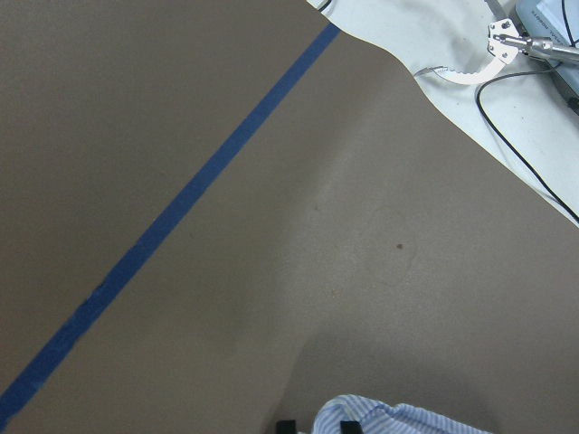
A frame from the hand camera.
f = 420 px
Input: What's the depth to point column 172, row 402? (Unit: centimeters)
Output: Approx. 19.5 centimeters
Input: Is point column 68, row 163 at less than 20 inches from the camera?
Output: Yes
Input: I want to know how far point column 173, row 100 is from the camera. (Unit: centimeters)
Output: Approx. 24.3 centimeters
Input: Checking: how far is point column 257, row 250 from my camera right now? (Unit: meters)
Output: Approx. 0.233 meters
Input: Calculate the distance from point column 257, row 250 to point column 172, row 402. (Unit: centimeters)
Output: Approx. 8.6 centimeters
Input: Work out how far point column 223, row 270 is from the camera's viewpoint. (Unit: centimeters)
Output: Approx. 22.3 centimeters
